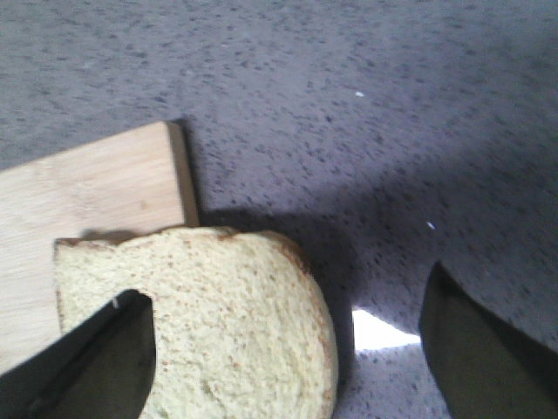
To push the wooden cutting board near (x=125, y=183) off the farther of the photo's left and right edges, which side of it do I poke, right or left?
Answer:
left
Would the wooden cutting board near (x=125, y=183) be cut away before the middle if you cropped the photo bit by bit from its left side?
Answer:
yes
